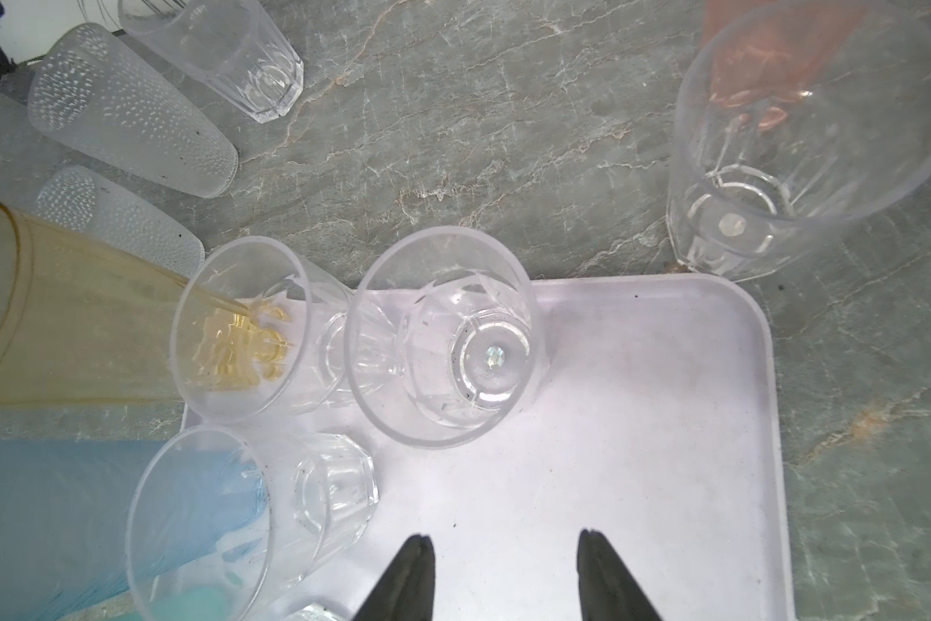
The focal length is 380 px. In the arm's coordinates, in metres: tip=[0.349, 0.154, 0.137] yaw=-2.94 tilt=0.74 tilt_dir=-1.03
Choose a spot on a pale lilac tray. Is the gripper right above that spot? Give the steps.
Pale lilac tray: pixel (649, 438)
Spot straight below the gripper: (563, 481)
Offset right in the image ≈ 0.047 m
Offset up in the image ≈ 0.022 m
Image right, in the arm's axes = (cos(yaw), sin(yaw)) = (cos(-2.94), sin(-2.94)) = (-0.980, -0.200)
Image up, in the arm's axes = (-sin(yaw), cos(yaw)) = (0.200, -0.980)
Move = offset right · image right + offset up · image up = 0.047 · (-0.980, -0.200) + 0.022 · (0.200, -0.980) = (-0.042, -0.031) m
New position = tip + move = (0.349, 0.154) + (-0.042, -0.031) = (0.307, 0.123) m
Length of the move = √((-0.042)² + (-0.031)²) = 0.052 m
Lined up (within 0.02 m)? 0.052 ≥ 0.02, so no
